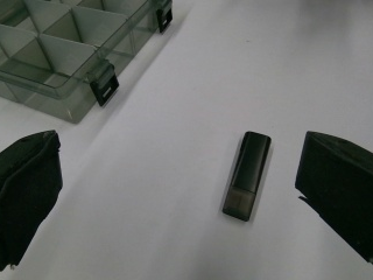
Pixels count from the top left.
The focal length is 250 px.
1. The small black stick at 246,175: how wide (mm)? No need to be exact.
17 mm.
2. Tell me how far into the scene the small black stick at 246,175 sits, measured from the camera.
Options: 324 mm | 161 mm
161 mm
